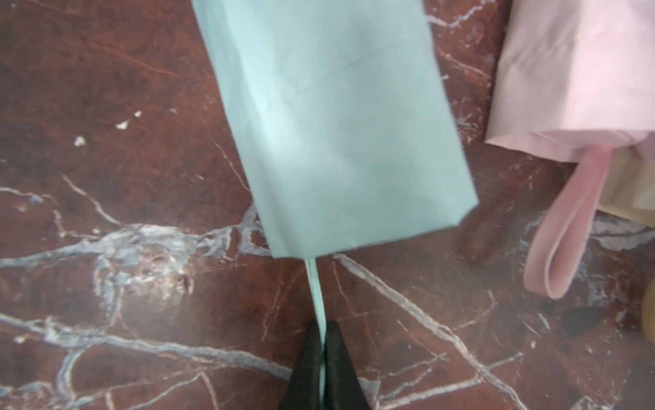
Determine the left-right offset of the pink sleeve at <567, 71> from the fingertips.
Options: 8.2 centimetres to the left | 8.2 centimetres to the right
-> 8.2 centimetres to the right
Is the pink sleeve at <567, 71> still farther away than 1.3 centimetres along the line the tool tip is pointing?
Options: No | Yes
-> Yes
